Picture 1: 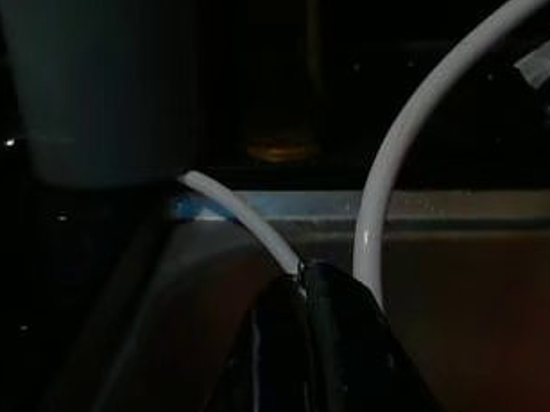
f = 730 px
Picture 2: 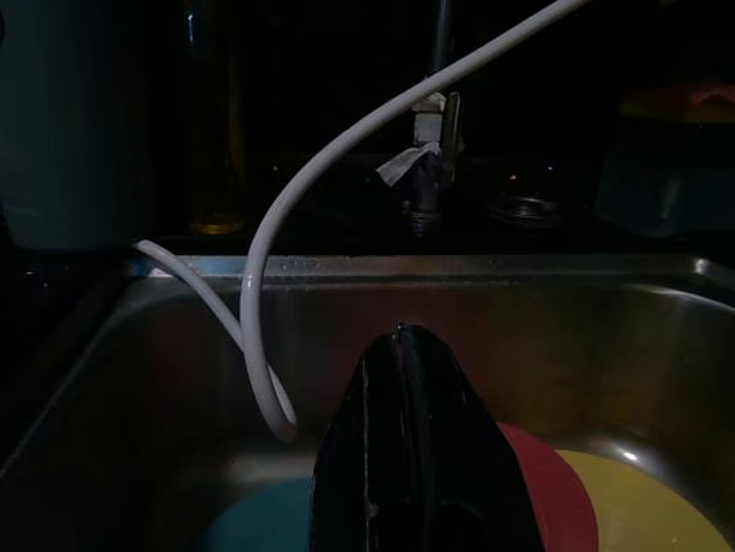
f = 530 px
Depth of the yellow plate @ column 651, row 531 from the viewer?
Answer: 0.433 m.
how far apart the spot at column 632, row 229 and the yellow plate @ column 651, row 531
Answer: 0.269 m.
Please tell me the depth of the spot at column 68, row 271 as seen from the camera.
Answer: 0.371 m.
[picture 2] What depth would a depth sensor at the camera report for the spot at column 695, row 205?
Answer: 0.500 m.
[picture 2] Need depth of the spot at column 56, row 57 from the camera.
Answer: 0.342 m.
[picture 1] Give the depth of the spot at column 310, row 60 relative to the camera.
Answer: 0.448 m.
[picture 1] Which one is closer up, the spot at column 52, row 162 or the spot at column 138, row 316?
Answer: The spot at column 138, row 316.
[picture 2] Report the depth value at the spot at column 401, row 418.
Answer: 0.079 m.
